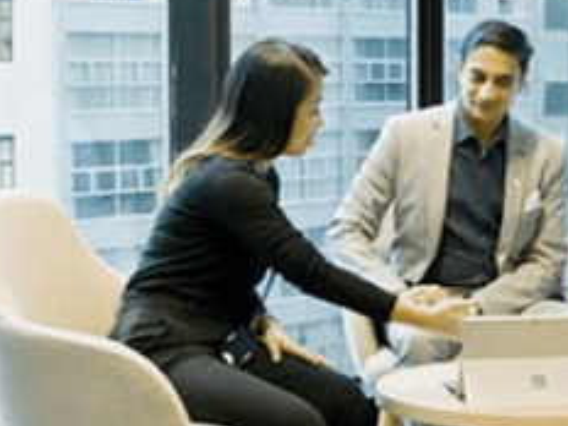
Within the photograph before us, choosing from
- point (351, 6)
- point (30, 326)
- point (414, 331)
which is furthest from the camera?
point (351, 6)

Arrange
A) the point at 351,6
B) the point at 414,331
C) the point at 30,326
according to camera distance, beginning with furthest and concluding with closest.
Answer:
the point at 351,6 → the point at 414,331 → the point at 30,326

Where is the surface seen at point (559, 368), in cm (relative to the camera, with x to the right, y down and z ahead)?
(52, 29, 328)

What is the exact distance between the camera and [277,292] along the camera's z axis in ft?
15.4

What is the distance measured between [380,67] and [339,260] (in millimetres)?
887

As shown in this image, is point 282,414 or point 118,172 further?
point 118,172

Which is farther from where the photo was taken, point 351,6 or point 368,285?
point 351,6

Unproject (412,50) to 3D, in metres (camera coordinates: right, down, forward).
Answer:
(0.37, -0.47, 5.00)

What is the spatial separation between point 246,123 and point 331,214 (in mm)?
1242

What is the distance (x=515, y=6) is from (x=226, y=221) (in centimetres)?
172

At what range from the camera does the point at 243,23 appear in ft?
14.9

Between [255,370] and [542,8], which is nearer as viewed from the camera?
[255,370]

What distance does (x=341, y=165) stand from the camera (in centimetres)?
483

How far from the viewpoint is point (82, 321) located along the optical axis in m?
3.77

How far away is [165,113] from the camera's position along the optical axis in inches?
172

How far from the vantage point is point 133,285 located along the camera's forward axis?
12.0 ft

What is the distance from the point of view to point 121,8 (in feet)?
14.0

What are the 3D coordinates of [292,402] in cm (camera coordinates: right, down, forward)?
(2, 37, 344)

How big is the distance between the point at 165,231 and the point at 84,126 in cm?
67

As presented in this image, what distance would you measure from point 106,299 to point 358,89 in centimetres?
132

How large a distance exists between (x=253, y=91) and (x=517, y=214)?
0.90 m

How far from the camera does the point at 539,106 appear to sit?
4.89m

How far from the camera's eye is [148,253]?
3662 mm
